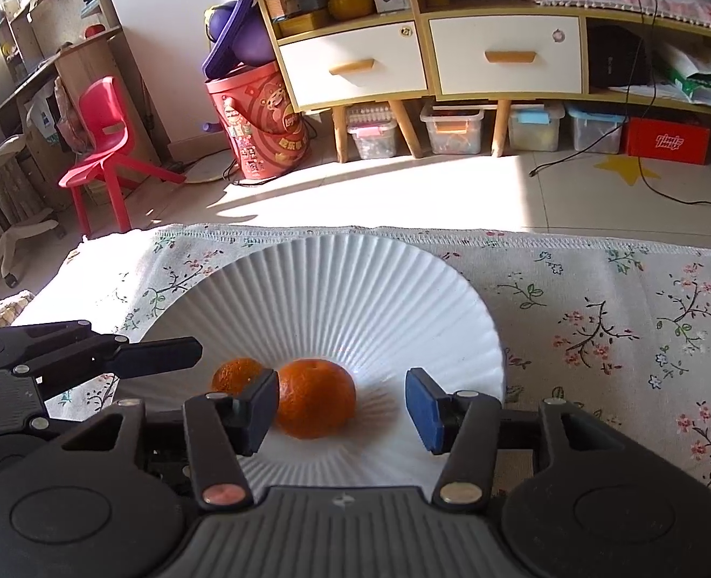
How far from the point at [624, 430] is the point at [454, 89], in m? 0.910m
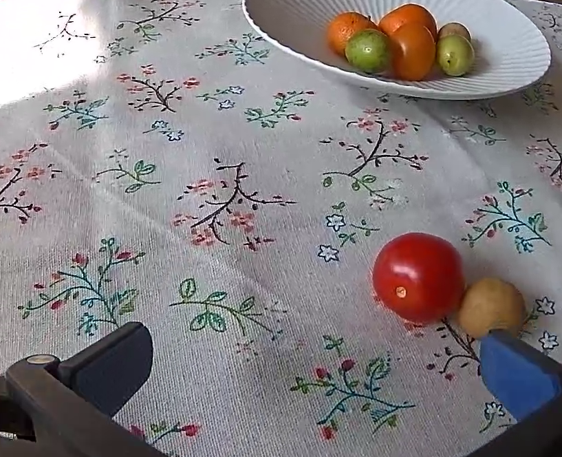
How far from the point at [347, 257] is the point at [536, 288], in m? 0.088m
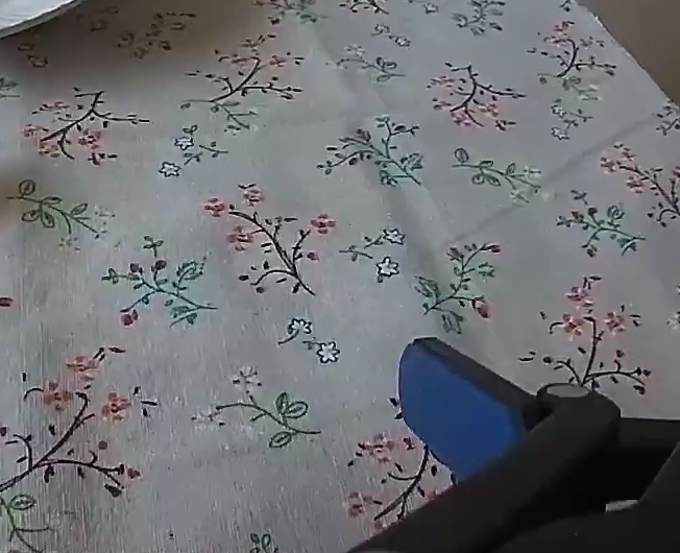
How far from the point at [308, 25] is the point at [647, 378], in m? 0.261m
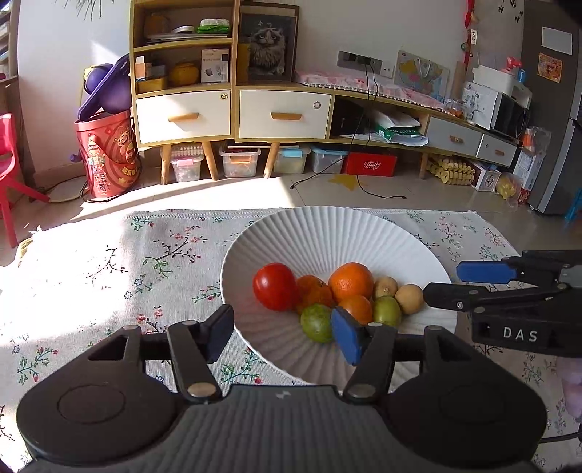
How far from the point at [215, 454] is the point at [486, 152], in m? 1.872m
